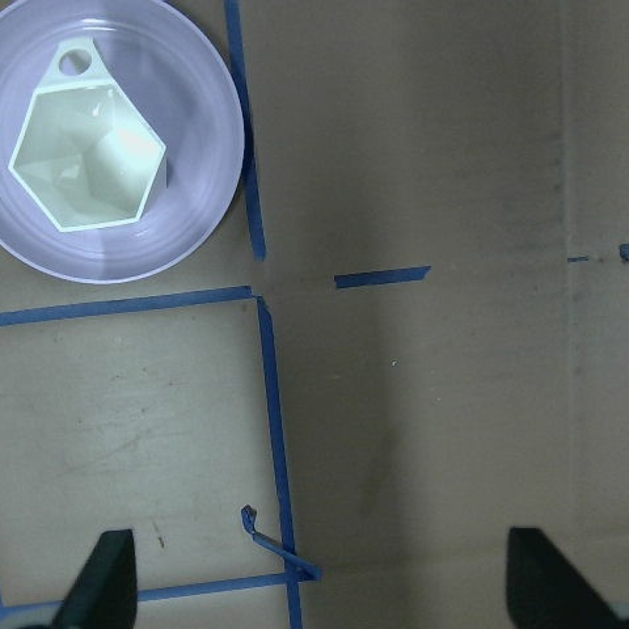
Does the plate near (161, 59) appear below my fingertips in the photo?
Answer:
No.
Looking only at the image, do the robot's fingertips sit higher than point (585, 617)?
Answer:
Yes.
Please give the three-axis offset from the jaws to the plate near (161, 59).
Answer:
It needs 9.4 centimeters left, 20.9 centimeters up and 28.7 centimeters forward.
